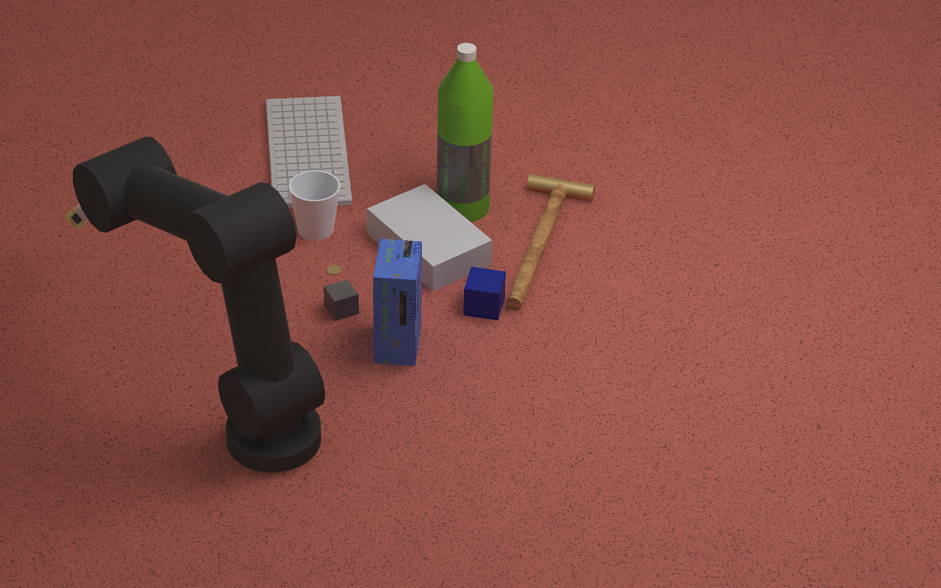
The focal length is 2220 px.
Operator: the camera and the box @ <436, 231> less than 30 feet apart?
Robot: yes
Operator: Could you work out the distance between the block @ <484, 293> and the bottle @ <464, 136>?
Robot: ~0.9 feet
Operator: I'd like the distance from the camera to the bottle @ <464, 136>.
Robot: About 11.5 feet.
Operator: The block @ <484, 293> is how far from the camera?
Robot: That's 11.2 feet.
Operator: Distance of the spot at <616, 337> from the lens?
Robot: Depth: 11.2 feet.
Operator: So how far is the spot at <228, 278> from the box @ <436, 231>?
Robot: Roughly 2.0 feet.
